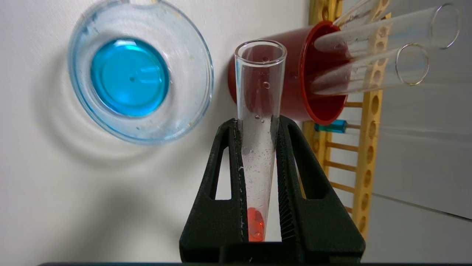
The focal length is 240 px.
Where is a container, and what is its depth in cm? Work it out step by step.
Position in the image: (140, 70)
Opposite edges: (69, 72), (212, 72)
Apparent size = 212 - 69 = 143 px
True size ≈ 11.0 cm
Depth = focal length * true size / apparent size = 240 * 11.0 / 143 = 18.5 cm
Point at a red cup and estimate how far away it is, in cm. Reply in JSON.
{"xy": [295, 89], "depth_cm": 17.5}
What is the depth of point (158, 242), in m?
0.206
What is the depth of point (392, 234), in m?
0.453
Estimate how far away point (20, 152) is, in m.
0.138
